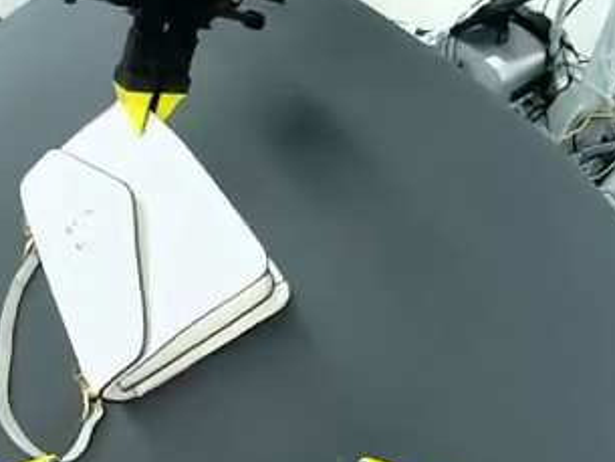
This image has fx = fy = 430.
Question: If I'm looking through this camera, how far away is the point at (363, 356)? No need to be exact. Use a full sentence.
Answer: In camera coordinates, the point at (363, 356) has a depth of 26 centimetres.

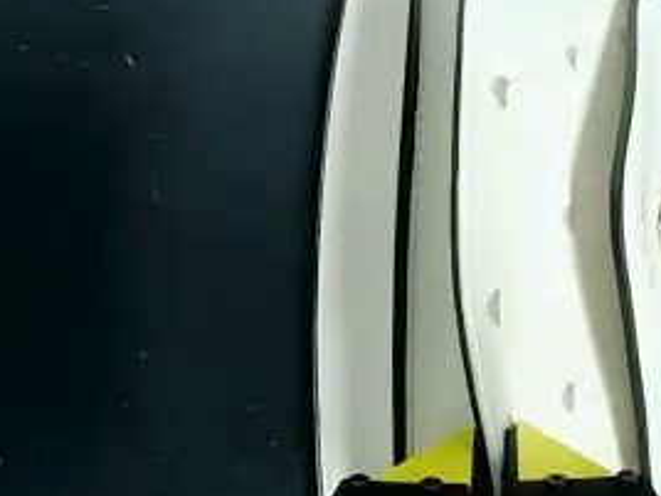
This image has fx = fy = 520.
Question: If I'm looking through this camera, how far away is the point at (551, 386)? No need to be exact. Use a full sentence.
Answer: In camera coordinates, the point at (551, 386) has a depth of 11 centimetres.

